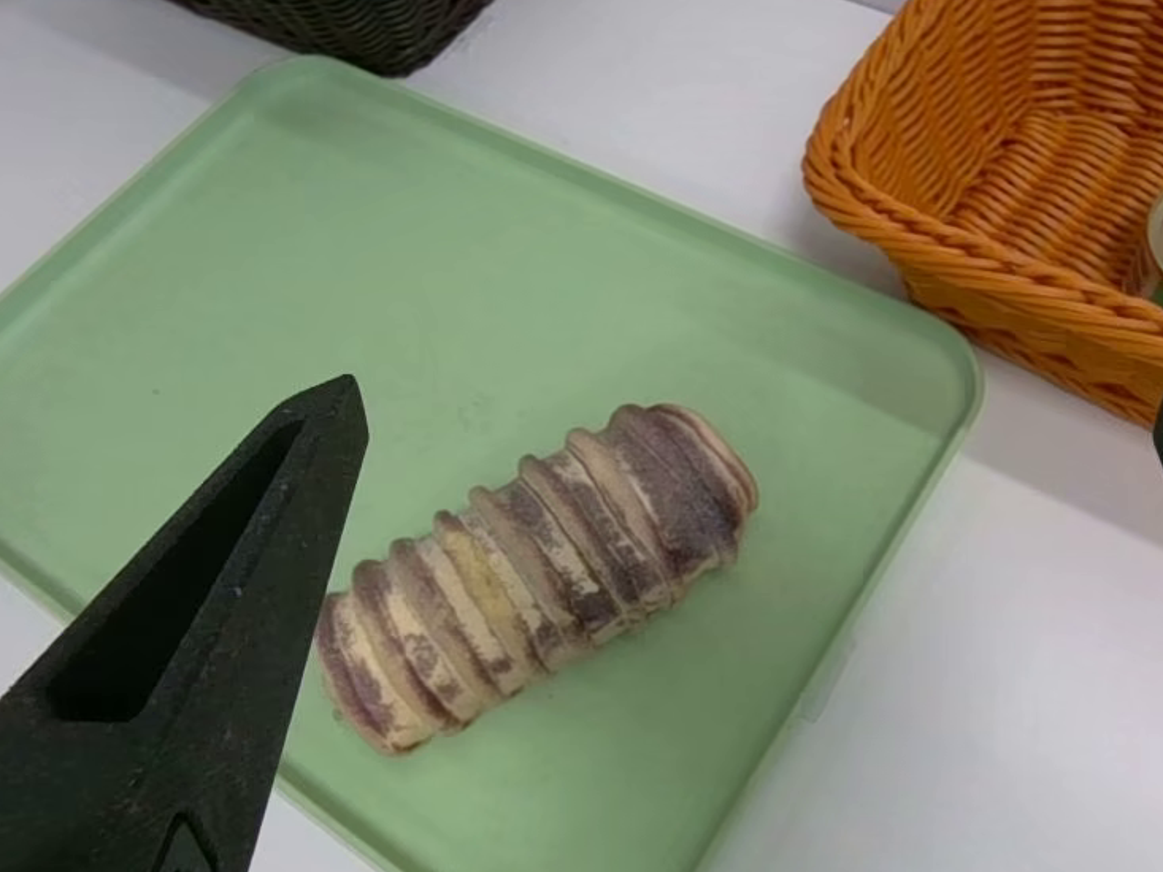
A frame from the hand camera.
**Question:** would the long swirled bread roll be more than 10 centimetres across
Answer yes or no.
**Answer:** No

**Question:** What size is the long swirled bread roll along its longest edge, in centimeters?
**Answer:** 14.9 centimetres

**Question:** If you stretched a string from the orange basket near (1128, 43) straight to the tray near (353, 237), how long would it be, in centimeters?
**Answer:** 33.6 centimetres

